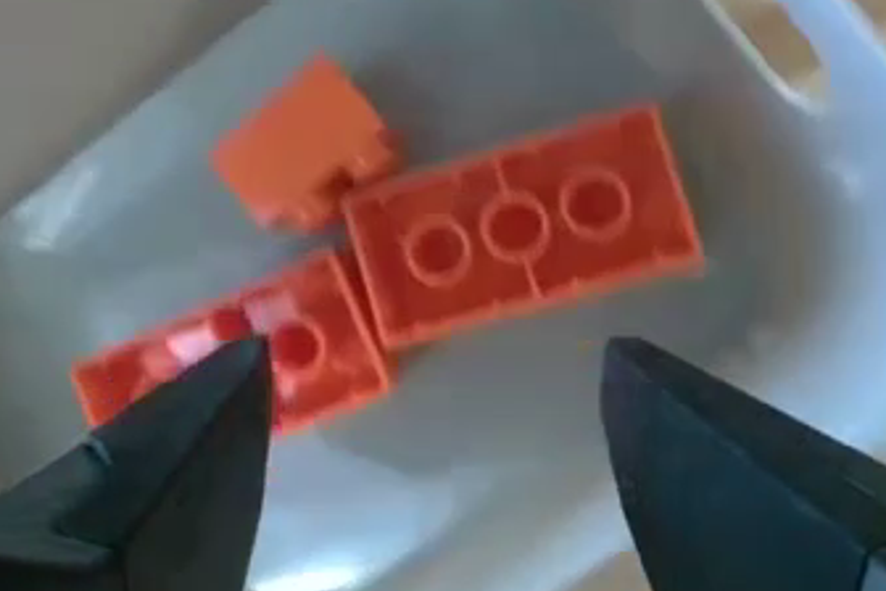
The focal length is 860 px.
<question>To keep a tool well away from the orange block at x=499, y=236, on which side of the red block at x=299, y=307 should it wait, left or right in the image?</question>
<answer>Left.</answer>
<question>Asked to hand over the right-hand one of the two as seen in the picture, which would you give, the red block at x=299, y=307 or the orange block at x=499, y=236?</question>
<answer>The orange block.</answer>
